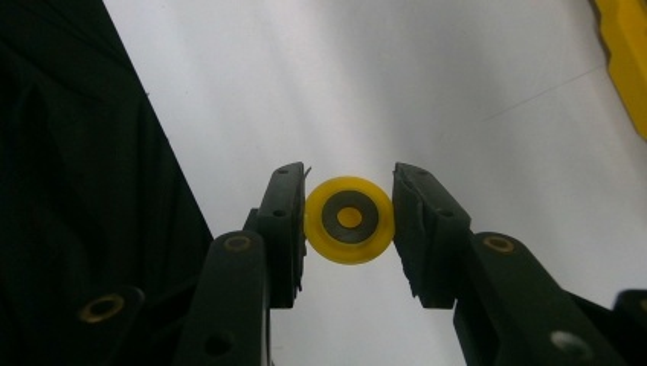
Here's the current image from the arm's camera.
- Please compute the straight-line distance between the small yellow wheel located at column 350, row 220 and the spot at pixel column 74, row 44. Use millimeters. Reply in plain English.
- Approximately 344 mm.
- depth of the small yellow wheel located at column 350, row 220
Use millimeters. Reply in plain English.
- 89 mm.
- Is the spot at pixel column 402, row 131 less than 100 mm from the camera? Yes or no?
- no
